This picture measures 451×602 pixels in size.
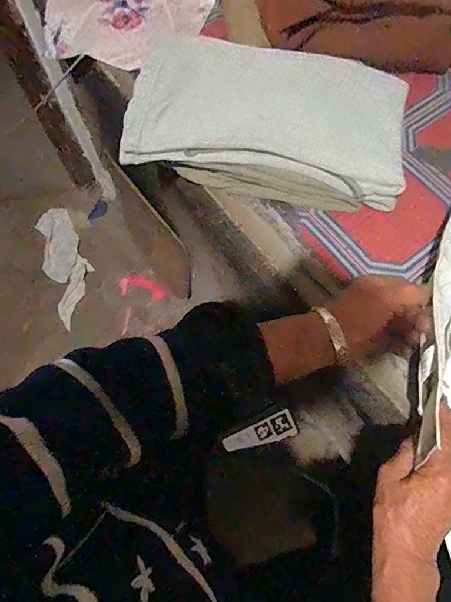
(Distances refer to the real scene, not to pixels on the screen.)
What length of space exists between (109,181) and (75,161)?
0.350 feet

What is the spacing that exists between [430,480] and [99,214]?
1084 mm

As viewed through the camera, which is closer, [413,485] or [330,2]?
[413,485]

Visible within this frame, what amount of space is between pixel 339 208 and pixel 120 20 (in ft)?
1.41

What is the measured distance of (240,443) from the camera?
1.134 ft

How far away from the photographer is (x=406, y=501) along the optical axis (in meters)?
0.35

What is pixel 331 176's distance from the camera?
1.593 ft

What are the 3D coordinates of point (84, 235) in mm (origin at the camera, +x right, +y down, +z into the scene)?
(-405, -188, 1169)

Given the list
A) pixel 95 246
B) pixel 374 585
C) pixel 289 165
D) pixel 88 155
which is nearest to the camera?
pixel 374 585

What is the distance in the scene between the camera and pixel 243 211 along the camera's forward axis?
1.708 ft

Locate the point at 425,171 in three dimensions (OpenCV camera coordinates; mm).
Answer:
(257, -166, 538)

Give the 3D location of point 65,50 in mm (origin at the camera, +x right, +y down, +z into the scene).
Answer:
(-247, -385, 629)

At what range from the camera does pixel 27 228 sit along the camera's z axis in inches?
46.86

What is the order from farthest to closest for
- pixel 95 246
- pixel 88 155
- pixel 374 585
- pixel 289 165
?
1. pixel 95 246
2. pixel 88 155
3. pixel 289 165
4. pixel 374 585

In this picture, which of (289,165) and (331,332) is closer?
(331,332)

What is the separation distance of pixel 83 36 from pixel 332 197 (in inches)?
17.60

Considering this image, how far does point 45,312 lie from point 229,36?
80.9cm

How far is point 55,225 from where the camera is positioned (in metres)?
1.13

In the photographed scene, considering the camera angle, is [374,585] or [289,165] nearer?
[374,585]

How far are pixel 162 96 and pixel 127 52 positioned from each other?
0.18 meters

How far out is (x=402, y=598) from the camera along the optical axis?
12.87 inches

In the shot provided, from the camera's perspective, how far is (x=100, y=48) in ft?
1.97

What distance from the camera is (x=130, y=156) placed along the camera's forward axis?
0.50 metres
